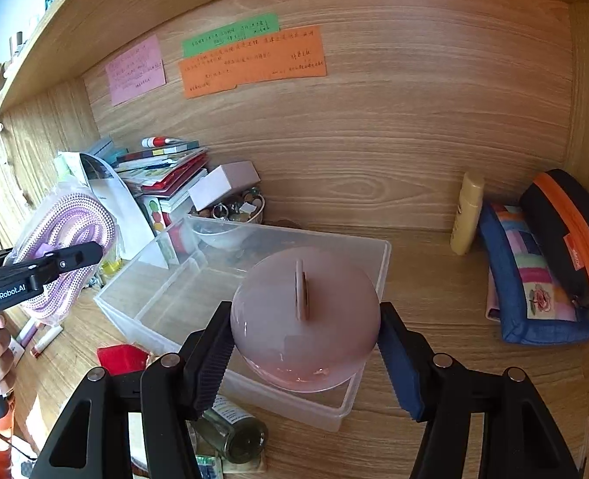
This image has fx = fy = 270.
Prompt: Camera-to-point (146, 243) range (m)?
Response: 0.350

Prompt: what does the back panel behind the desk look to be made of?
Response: It looks like wood, or a wood-grain laminate.

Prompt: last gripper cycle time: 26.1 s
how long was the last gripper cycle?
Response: 26.1 s

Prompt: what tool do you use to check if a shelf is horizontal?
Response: a spirit level

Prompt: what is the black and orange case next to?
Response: It's right next to the blue pouch with the colourful patches.

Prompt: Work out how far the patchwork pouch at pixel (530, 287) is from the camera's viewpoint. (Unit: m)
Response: 0.163

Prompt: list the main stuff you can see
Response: There's a pinkish round object with a raised ridge, a clear bin, a stack of books and papers, sticky notes, a yellow bottle, a dark bottle, a couple of pouches, a bagged purple-and-white bundle and black gripper parts.

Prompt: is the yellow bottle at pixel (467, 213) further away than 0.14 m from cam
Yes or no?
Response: Yes

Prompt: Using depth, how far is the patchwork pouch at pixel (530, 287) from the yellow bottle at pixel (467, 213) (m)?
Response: 0.116

